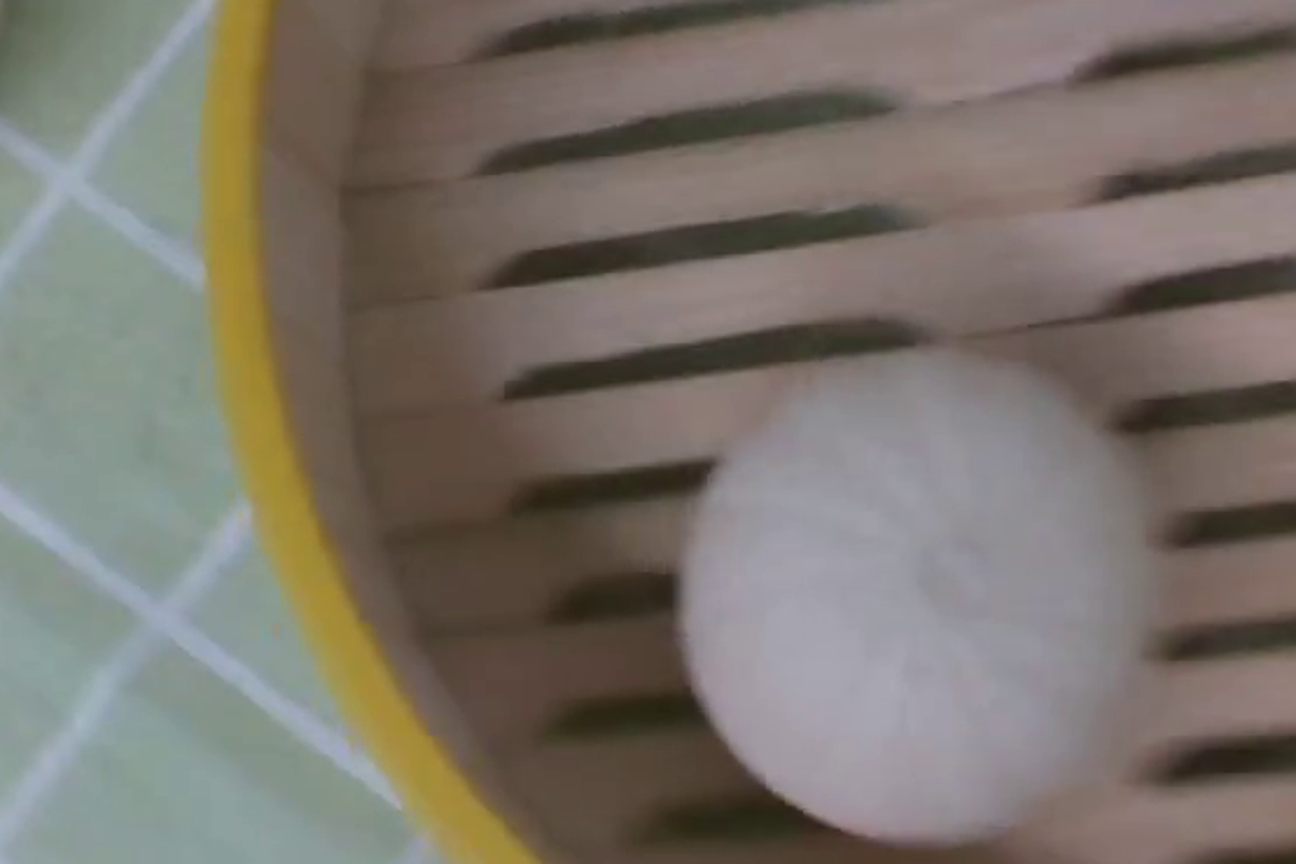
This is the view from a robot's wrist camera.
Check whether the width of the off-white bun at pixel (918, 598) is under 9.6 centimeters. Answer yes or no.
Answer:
yes
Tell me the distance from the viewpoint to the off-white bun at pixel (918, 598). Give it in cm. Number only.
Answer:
22.1
